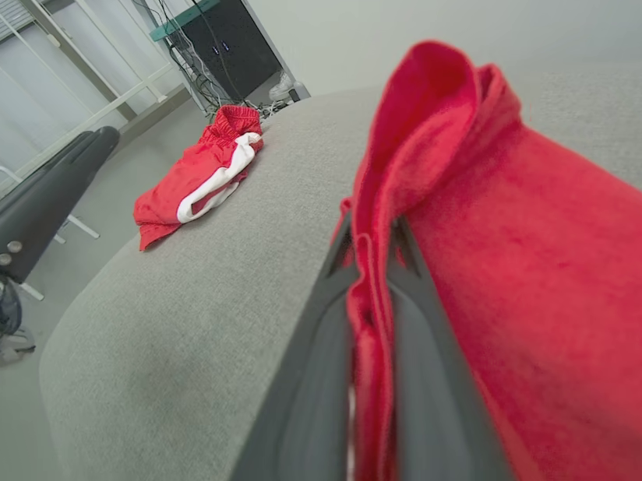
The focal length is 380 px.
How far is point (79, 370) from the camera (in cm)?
32.9
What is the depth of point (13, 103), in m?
2.237
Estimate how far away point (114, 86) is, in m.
2.549
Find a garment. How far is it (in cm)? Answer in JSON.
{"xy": [198, 184], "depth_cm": 41.2}
